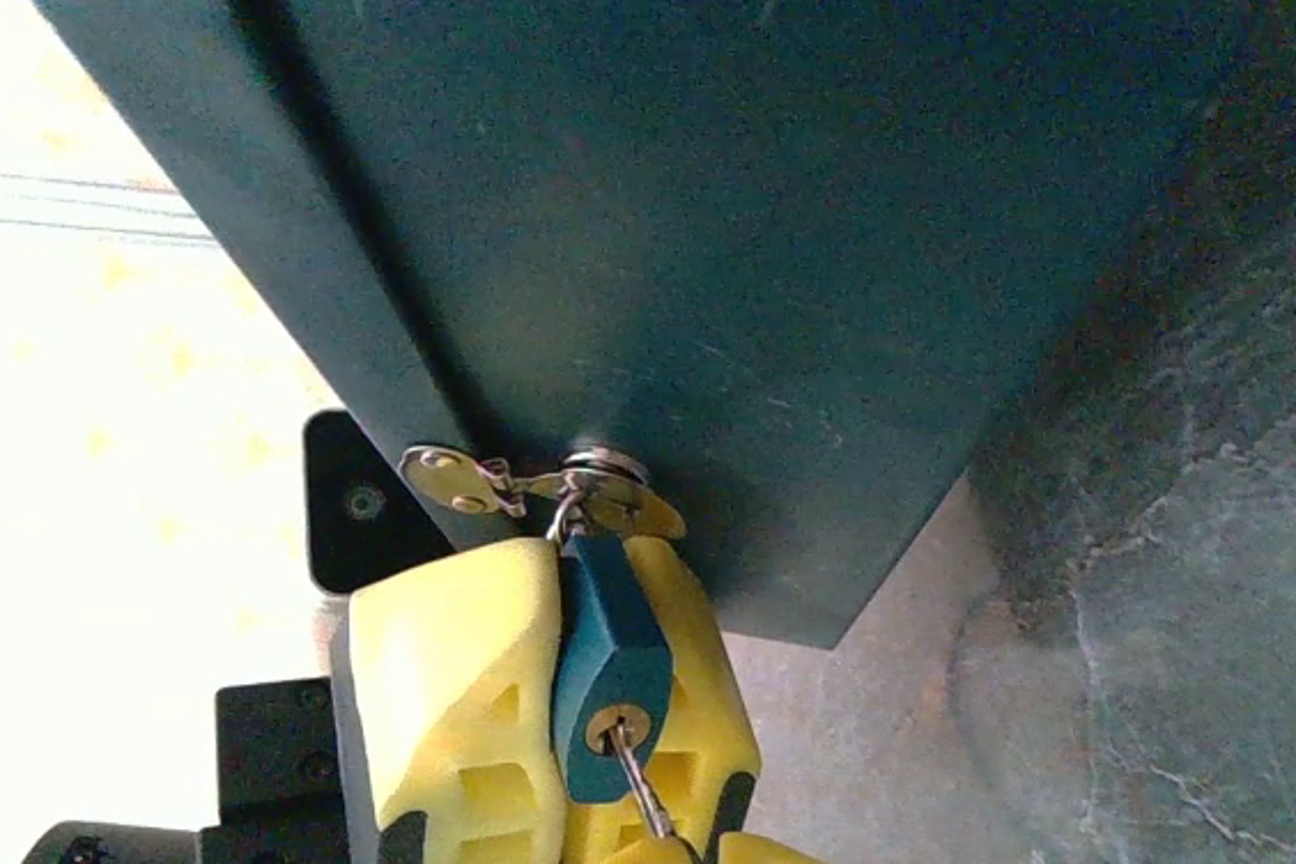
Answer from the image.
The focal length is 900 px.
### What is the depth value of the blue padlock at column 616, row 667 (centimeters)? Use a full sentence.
The blue padlock at column 616, row 667 appears at a camera distance of 10.4 centimeters.

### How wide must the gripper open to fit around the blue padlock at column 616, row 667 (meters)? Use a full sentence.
From the image, the width of the blue padlock at column 616, row 667 is estimated at 0.015 meters.

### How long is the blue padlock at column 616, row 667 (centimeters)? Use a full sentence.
The maximum extent of the blue padlock at column 616, row 667 is roughly 3.5 centimeters.

